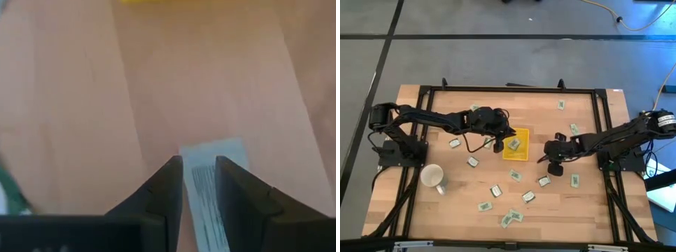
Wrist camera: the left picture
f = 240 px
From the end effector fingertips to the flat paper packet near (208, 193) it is 18 mm.
